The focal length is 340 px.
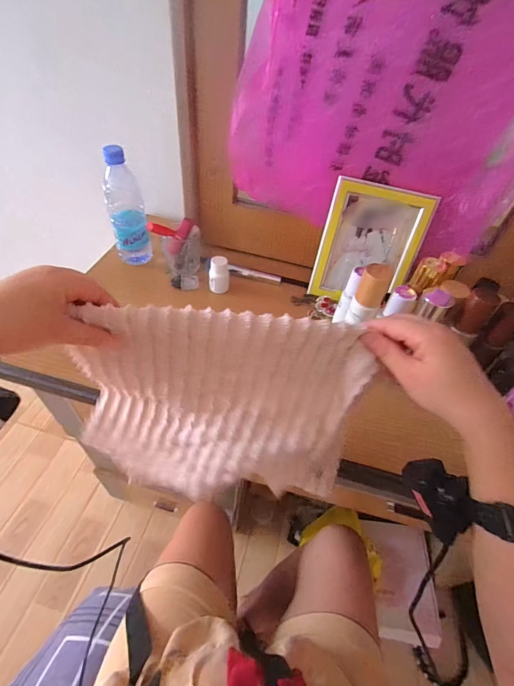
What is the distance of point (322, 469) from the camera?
0.46m

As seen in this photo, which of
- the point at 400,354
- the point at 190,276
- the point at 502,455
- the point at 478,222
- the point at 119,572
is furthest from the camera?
the point at 119,572

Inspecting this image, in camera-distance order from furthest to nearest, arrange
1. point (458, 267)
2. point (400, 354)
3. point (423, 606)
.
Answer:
point (423, 606) → point (458, 267) → point (400, 354)

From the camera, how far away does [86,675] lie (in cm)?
48.6

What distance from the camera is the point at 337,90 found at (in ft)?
1.65

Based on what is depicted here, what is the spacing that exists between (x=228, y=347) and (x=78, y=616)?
61.1 centimetres

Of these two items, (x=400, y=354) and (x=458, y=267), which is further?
(x=458, y=267)

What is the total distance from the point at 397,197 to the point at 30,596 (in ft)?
4.17

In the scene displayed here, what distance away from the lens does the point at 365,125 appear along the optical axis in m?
0.53

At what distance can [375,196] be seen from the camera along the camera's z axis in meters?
0.58

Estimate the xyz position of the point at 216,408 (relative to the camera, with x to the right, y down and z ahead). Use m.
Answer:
(-0.043, 0.070, 0.362)

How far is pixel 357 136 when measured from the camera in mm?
541

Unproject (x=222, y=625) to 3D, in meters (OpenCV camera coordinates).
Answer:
(-0.046, 0.384, 0.457)

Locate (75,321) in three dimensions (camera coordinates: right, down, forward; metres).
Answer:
(-0.156, -0.018, 0.289)

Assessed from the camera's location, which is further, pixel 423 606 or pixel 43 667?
pixel 423 606

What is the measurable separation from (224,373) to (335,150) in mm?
448

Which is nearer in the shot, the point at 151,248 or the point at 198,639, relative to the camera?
the point at 198,639

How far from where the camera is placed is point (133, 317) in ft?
0.96

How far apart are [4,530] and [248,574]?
0.73 metres

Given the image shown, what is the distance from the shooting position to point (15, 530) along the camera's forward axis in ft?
3.25

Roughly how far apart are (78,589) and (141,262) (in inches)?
34.65

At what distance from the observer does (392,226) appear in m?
0.60

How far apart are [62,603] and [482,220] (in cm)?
128.8
